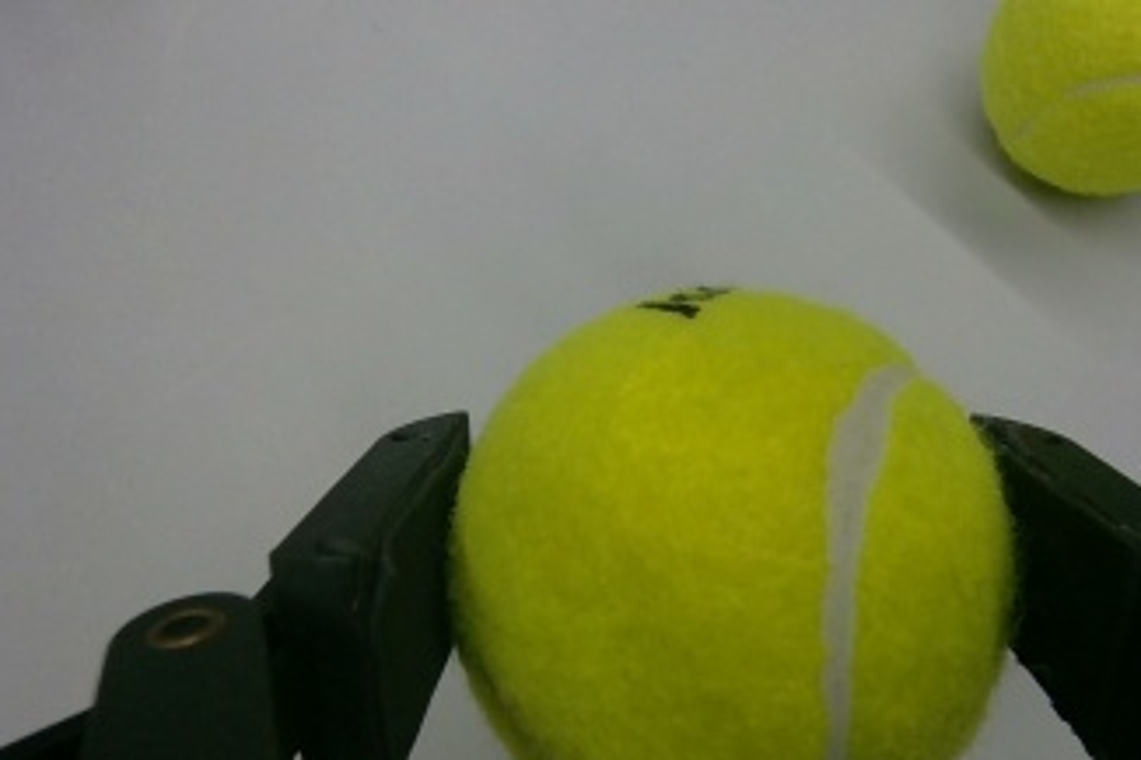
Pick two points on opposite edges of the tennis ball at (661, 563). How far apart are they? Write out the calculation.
Actual span ~ 5.8 cm
Edges: (453, 563), (1009, 563)
Apparent span = 1009 - 453 = 556 px
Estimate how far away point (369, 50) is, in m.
0.22
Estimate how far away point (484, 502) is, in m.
0.08
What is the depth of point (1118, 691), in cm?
7.1
